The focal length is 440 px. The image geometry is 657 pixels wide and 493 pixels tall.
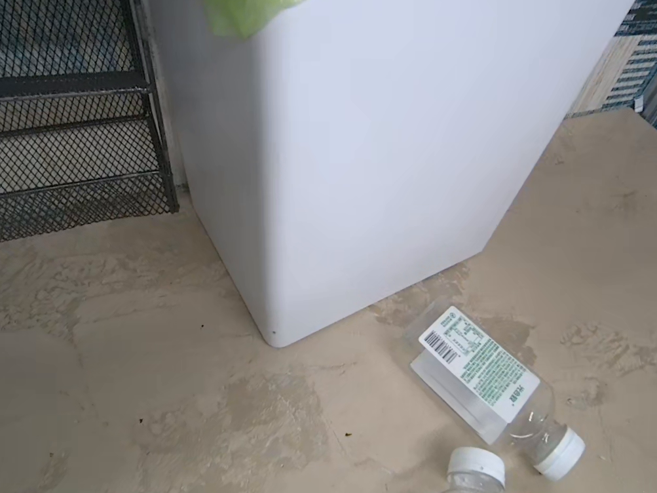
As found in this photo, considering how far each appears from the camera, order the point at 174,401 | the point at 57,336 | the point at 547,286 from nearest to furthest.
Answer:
the point at 174,401, the point at 57,336, the point at 547,286

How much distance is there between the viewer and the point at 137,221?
1.509ft

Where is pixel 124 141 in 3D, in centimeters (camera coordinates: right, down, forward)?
(-18.5, -8.7, 41.9)

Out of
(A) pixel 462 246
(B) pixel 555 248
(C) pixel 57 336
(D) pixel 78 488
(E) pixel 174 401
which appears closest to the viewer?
(D) pixel 78 488

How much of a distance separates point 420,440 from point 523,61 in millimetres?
265

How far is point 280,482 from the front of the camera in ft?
1.030

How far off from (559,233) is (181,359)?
44.1 cm

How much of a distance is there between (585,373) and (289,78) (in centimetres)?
37.7

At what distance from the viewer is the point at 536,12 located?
0.248 meters

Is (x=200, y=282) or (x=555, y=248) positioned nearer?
(x=200, y=282)

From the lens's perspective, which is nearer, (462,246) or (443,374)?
(443,374)

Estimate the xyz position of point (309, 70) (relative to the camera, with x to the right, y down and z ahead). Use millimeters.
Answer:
(-8, -70, 199)

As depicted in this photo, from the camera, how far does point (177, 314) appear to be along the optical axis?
1.295 ft

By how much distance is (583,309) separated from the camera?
1.480 feet

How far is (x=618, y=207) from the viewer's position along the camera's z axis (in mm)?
567

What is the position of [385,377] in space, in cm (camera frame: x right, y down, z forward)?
(5.0, 10.8, 37.7)

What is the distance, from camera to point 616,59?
0.670 m

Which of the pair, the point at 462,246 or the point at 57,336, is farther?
the point at 462,246

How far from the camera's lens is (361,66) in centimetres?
21.2

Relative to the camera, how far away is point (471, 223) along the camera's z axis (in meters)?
0.403

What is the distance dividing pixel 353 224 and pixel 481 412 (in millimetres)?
174

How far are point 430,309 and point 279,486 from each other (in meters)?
0.209

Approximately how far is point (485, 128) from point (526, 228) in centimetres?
25.8
